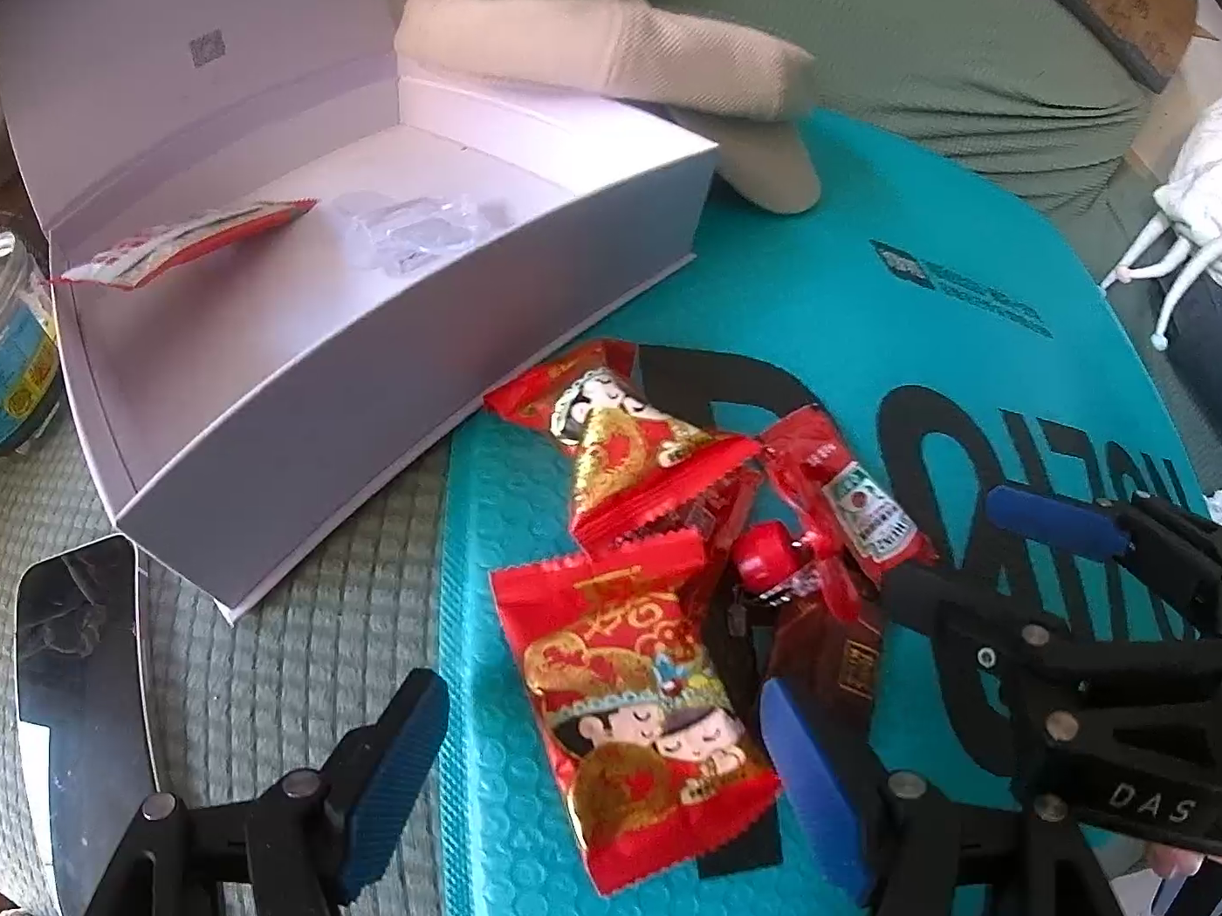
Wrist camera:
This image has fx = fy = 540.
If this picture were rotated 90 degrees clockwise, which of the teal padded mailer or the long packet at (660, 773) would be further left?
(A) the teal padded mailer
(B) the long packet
B
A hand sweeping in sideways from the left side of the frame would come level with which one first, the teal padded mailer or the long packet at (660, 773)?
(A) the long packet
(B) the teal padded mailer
A
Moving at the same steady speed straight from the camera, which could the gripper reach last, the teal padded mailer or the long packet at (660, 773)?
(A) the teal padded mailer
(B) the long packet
A
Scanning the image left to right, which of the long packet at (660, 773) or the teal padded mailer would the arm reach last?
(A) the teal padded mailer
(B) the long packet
A
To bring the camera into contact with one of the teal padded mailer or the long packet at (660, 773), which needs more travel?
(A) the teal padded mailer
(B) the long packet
A
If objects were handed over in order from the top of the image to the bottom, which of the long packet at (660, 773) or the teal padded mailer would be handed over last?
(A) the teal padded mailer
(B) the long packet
B
